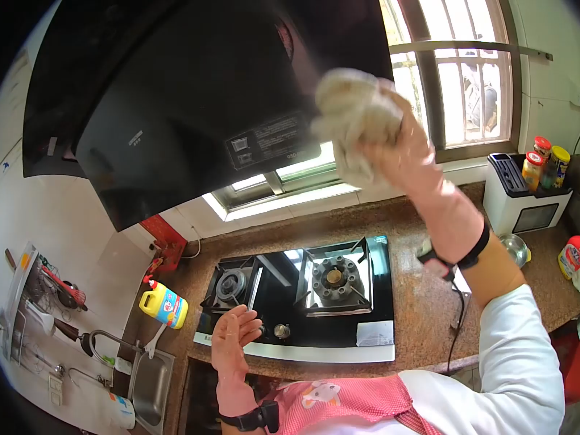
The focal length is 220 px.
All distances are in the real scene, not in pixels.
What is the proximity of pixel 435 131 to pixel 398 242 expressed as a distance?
377 millimetres

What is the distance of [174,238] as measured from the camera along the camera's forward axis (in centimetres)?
107.3

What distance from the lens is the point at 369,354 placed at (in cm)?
45.4

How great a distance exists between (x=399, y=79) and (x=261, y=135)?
610 millimetres

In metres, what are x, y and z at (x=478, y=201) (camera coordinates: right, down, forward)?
(0.662, -0.067, 0.575)

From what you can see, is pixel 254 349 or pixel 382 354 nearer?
pixel 382 354

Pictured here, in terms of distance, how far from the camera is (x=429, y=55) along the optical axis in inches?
14.80

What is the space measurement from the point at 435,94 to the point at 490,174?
29.4 centimetres

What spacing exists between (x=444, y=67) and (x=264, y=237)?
37.27 inches

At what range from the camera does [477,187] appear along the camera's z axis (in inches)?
21.85

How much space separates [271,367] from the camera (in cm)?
55.0

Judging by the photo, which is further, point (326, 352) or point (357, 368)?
point (326, 352)

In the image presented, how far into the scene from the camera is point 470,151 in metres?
0.534

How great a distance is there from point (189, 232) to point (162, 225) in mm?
175

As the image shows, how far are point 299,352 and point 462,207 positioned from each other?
0.547 m

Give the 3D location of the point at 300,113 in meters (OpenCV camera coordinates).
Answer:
(0.010, -0.127, 0.249)

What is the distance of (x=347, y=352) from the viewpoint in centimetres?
48.1

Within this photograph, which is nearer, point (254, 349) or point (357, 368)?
point (357, 368)

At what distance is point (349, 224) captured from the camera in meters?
0.765

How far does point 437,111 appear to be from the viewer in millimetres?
487

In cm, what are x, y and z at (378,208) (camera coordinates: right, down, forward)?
(30.0, -3.3, 71.2)
